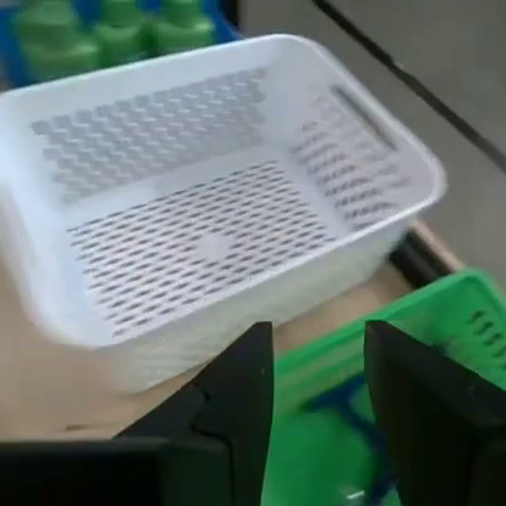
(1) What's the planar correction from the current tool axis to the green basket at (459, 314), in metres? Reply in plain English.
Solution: It's 0.082 m to the right and 0.057 m down.
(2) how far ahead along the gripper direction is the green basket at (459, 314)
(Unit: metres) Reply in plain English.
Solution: 0.120 m or so.
